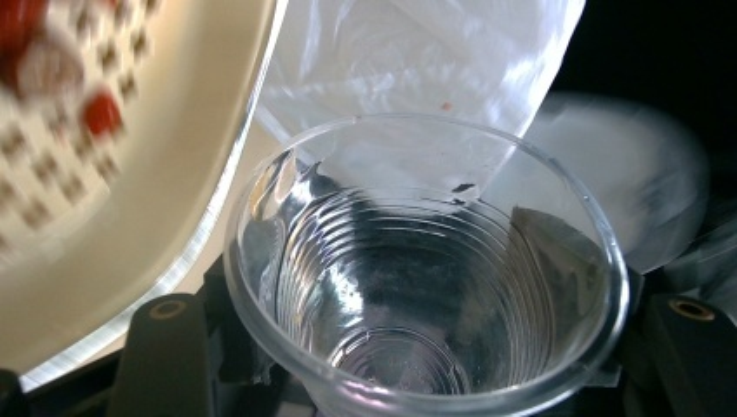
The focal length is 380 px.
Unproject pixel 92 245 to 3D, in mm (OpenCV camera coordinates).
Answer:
(-87, 12, 118)

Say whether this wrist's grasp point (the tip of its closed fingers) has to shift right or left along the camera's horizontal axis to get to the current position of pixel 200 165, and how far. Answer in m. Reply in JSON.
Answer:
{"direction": "left", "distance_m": 0.068}

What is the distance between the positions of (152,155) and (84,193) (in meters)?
0.024

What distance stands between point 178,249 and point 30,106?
0.058 metres

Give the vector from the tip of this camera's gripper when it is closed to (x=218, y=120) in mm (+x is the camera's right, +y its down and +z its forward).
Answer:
(-63, -40, 24)

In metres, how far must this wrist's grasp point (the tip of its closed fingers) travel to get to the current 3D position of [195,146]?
0.079

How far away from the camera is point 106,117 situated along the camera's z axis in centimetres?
11.3

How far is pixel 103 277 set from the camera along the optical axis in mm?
119

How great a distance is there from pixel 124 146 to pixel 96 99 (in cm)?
1.8

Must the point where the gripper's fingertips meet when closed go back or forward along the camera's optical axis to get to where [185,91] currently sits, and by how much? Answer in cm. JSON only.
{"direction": "forward", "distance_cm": 2.1}

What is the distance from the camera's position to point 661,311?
0.063 metres

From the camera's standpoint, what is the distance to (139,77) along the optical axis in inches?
4.74

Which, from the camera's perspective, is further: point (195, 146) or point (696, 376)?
point (195, 146)

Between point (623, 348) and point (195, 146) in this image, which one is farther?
point (195, 146)

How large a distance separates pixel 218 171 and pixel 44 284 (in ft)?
0.195

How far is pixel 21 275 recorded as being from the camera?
10.1 centimetres

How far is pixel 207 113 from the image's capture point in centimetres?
13.5

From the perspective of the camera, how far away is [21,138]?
0.300ft

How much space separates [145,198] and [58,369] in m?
0.055

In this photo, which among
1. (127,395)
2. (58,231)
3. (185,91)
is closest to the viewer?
(127,395)

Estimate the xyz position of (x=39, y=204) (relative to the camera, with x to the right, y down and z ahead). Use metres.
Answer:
(-0.087, -0.001, 0.100)

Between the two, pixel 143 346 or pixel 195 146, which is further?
pixel 195 146

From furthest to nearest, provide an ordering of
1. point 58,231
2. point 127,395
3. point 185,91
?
point 185,91, point 58,231, point 127,395

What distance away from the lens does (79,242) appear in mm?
115

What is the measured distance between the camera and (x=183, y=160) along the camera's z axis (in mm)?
133

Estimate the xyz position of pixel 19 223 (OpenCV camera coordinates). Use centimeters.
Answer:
(-8.9, 0.4, 9.6)
